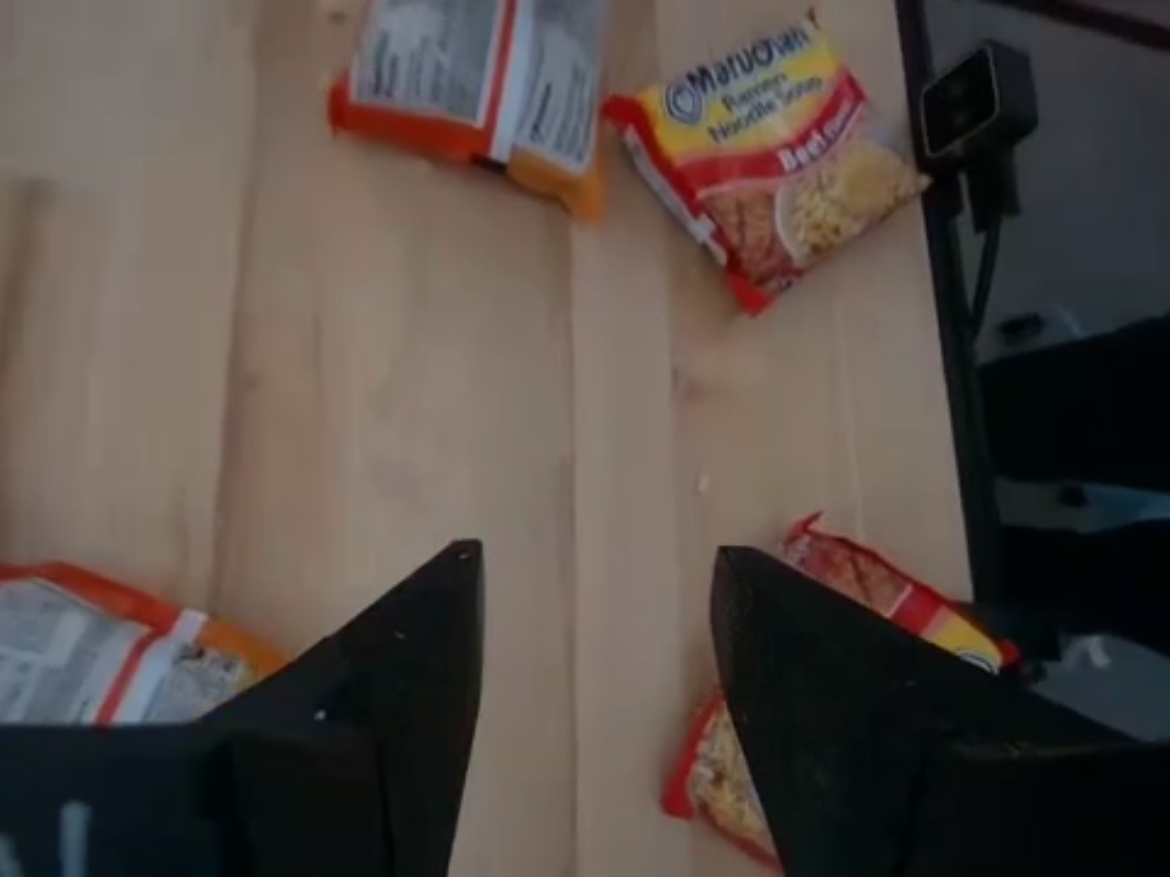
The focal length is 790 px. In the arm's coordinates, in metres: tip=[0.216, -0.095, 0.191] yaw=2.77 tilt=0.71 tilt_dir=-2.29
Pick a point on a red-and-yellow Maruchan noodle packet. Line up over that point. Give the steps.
Red-and-yellow Maruchan noodle packet: at (62, 649)
Where the gripper would land: (417, 657)
Error right in the image ≈ -0.110 m
Error up in the image ≈ -0.001 m
Image right, in the arm's axes = (cos(yaw), sin(yaw)) = (cos(2.77), sin(2.77)) = (-0.932, 0.363)
Image up, in the arm's axes = (-sin(yaw), cos(yaw)) = (-0.363, -0.932)
Move = error right × image right + error up × image up = -0.110 × (-0.932, 0.363) + (-0.001) × (-0.363, -0.932) = (0.103, -0.039) m
Goal = tip + move = (0.216, -0.095) + (0.103, -0.039) = (0.319, -0.134) m
Distance to move = √(0.103² + (-0.039)²) = 0.110 m
Lined up already (within 0.02 m)? 0.110 ≥ 0.02, so no
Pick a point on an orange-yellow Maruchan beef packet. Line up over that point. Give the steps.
Orange-yellow Maruchan beef packet: at (771, 162)
Where the gripper would land: (417, 657)
Error right in the image ≈ 0.144 m
Error up in the image ≈ 0.214 m
Image right, in the arm's axes = (cos(yaw), sin(yaw)) = (cos(2.77), sin(2.77)) = (-0.932, 0.363)
Image up, in the arm's axes = (-sin(yaw), cos(yaw)) = (-0.363, -0.932)
Move = error right × image right + error up × image up = 0.144 × (-0.932, 0.363) + 0.214 × (-0.363, -0.932) = (-0.212, -0.147) m
Goal = tip + move = (0.216, -0.095) + (-0.212, -0.147) = (0.004, -0.242) m
Distance to move = √((-0.212)² + (-0.147)²) = 0.258 m
Lined up already (within 0.02 m)? 0.258 ≥ 0.02, so no
